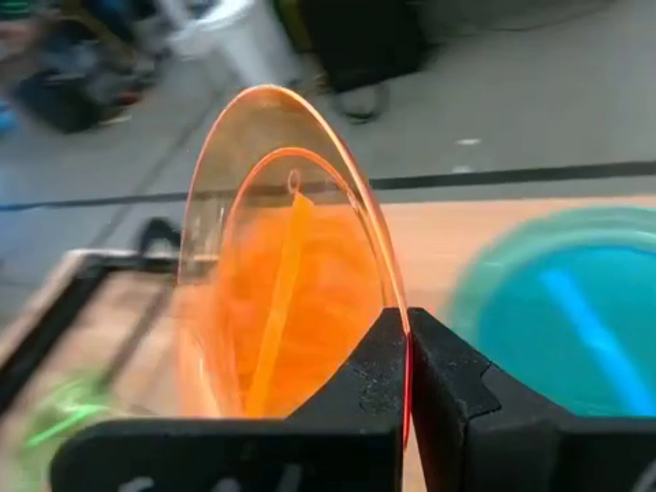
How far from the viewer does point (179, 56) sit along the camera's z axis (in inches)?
191.69

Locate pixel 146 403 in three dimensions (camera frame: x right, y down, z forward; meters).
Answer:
(-0.214, 0.188, 0.542)

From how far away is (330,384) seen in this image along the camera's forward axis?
0.219 ft

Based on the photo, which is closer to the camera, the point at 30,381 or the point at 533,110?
the point at 30,381

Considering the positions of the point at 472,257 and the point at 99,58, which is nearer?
the point at 472,257

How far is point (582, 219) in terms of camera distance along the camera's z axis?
0.849 ft

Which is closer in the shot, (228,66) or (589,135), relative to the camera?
(589,135)

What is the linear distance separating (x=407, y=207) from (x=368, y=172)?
1724mm

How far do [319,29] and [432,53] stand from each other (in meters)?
0.687

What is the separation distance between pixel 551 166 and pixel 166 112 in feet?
11.029

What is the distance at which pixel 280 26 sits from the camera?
9.346 ft

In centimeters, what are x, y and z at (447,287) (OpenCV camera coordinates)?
(7.6, 2.6, 27.3)

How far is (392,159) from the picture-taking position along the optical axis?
6.561ft

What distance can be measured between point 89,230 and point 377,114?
209.6cm

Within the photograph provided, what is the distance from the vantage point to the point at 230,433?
3.5cm

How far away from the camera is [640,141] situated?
4.802ft

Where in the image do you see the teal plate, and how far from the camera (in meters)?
[615,308], 0.214 meters

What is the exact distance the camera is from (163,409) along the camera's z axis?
525mm
